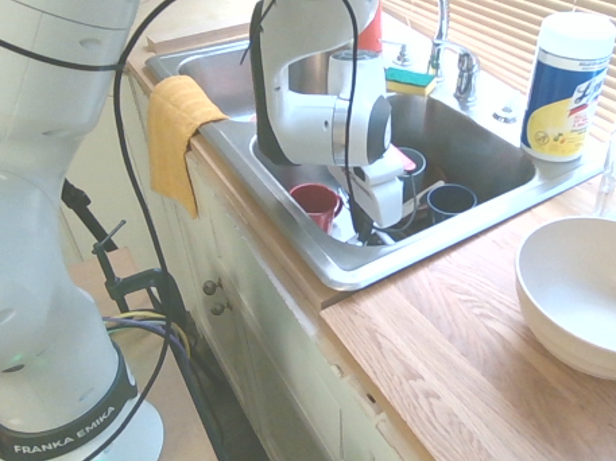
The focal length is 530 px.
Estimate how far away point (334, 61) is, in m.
0.732
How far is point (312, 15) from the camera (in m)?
0.540
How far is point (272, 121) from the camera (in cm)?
71.2
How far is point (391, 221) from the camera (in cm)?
81.9
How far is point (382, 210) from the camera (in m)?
0.800
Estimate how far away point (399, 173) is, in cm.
79.3
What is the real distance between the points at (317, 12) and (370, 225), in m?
0.458
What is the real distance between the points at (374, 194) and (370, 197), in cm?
3.8
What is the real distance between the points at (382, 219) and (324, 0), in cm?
36.6
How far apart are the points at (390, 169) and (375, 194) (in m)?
0.044
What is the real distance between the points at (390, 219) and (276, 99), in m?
0.250
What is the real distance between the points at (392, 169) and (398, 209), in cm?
6.7
